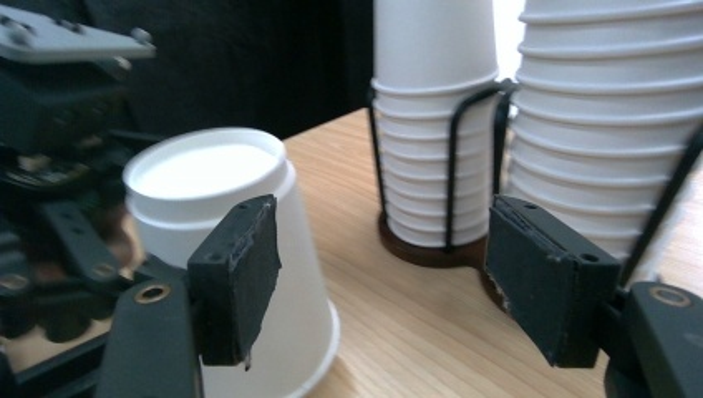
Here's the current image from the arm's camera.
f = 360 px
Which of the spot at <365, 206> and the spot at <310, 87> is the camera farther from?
the spot at <310, 87>
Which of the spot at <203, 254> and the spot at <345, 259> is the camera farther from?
the spot at <345, 259>
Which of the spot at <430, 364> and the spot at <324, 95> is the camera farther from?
the spot at <324, 95>
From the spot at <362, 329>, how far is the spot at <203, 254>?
18.7 centimeters
